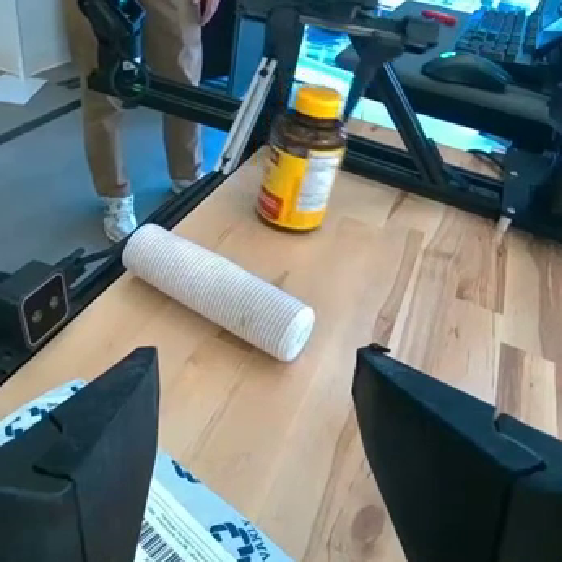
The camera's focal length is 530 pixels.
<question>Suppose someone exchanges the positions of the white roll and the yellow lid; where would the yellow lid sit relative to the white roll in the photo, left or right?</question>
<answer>Left</answer>
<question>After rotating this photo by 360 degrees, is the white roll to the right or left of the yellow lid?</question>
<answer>Left</answer>
